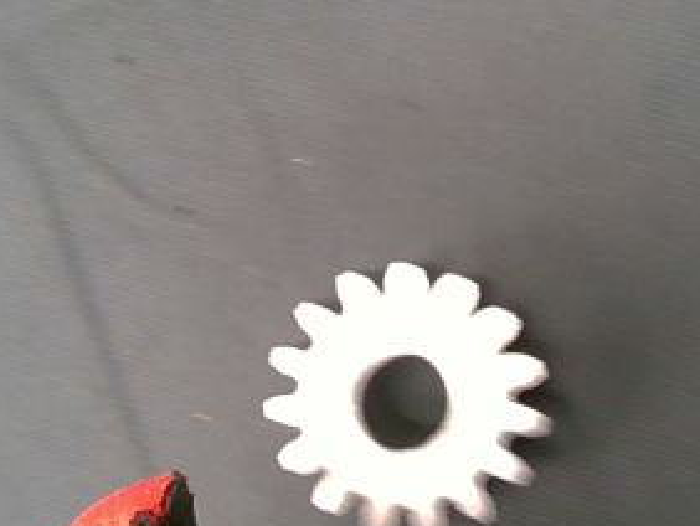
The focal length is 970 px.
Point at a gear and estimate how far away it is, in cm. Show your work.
Pixel: (418, 316)
Edges: (360, 500), (466, 278)
Span in pixels = sqrt((466 - 360)^2 + (500 - 278)^2) = 246 px
Real span: about 3.7 cm
Depth = focal length * real span / span in pixels = 970 * 3.7 / 246 = 14.6 cm
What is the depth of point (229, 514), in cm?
17.1
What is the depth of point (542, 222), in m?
0.16
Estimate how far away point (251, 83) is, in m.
0.17
